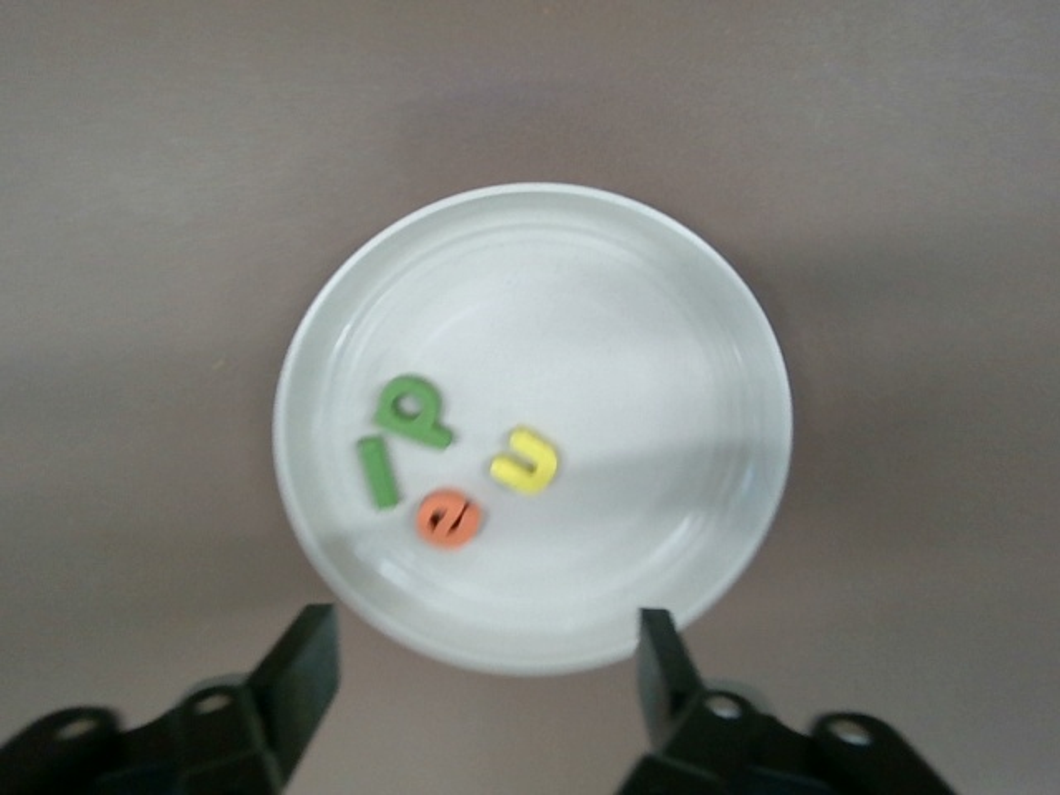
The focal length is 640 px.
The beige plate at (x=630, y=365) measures 20.0 centimetres across.
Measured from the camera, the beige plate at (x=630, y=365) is 26.0 centimetres away.
